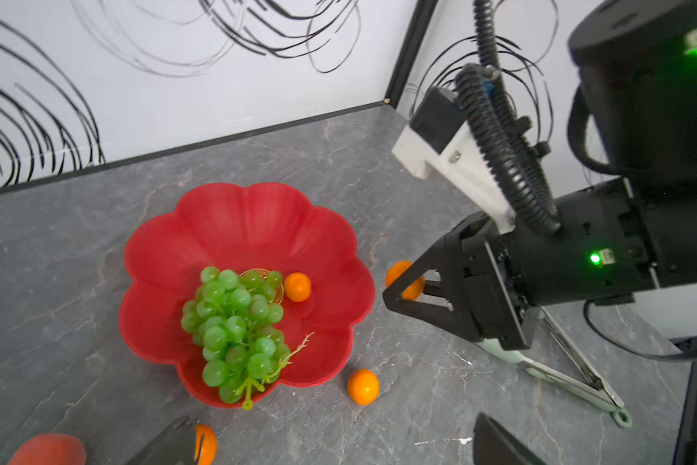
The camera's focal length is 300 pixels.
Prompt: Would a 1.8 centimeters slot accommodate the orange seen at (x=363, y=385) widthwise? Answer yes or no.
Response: No

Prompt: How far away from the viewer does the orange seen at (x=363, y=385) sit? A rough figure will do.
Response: The depth is 30 centimeters.

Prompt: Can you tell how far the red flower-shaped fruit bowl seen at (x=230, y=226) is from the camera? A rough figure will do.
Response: I'd estimate 38 centimeters.

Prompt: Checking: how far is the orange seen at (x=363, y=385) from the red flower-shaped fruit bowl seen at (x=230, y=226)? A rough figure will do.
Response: Looks like 24 centimeters.

